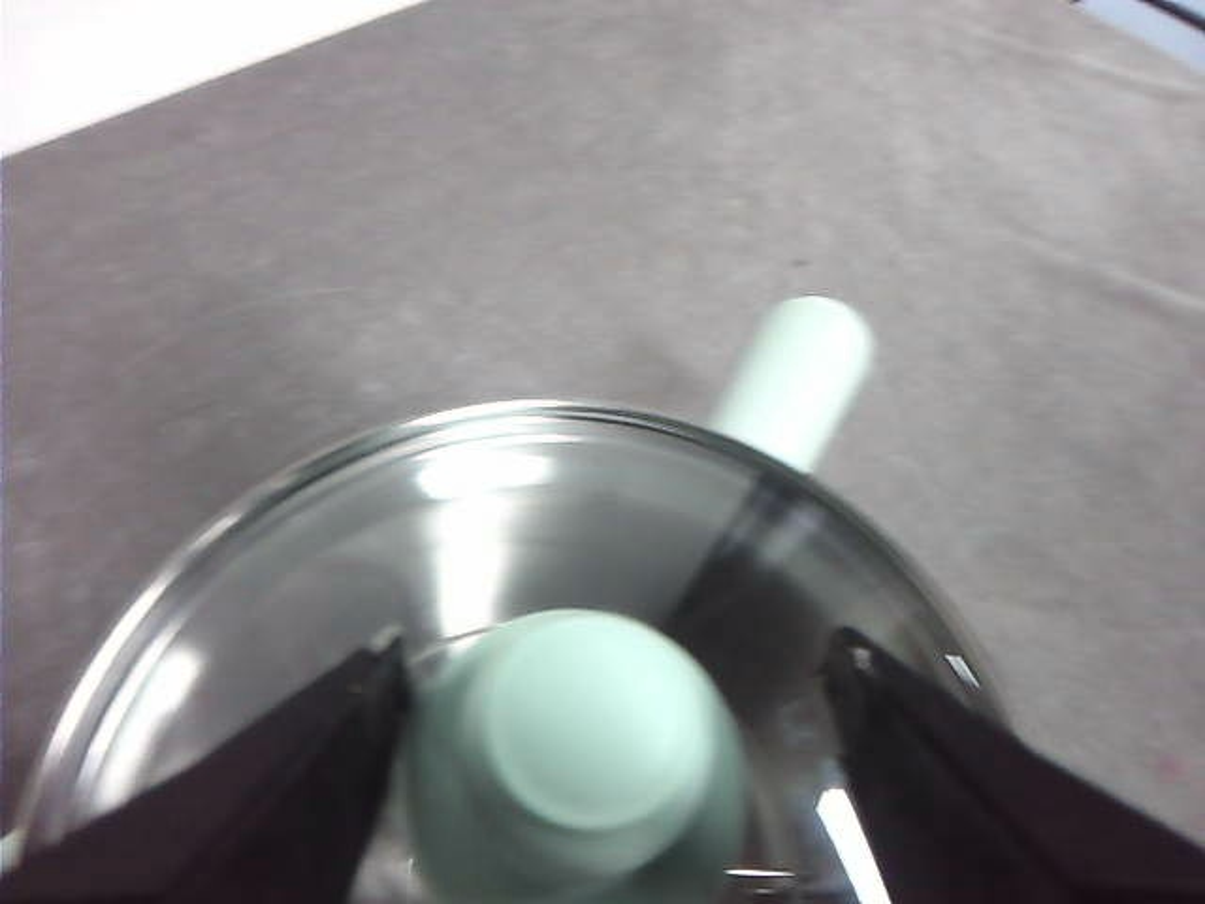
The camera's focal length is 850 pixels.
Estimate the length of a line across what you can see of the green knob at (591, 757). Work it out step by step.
Real size: about 4.7 cm
Edges: (403, 757), (744, 757)
Size in pixels = 744 - 403 = 341 px
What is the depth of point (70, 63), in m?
0.392
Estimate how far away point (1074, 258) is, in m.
0.448
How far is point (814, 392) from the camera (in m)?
0.227
